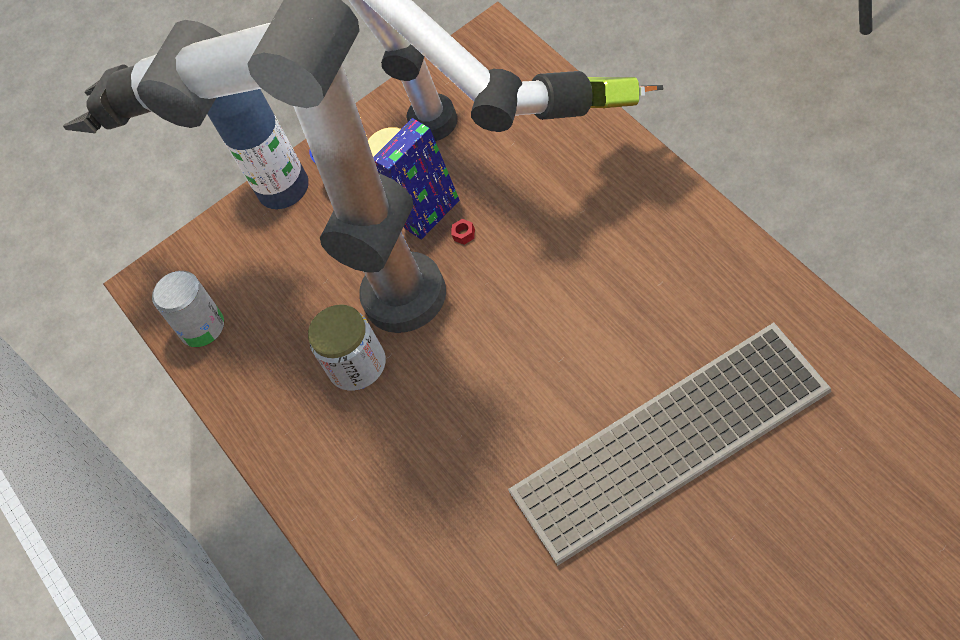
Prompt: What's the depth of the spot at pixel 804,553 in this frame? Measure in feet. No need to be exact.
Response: 6 feet

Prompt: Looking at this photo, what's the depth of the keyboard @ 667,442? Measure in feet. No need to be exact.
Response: 7 feet

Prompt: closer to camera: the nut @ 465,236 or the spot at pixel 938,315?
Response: the nut @ 465,236

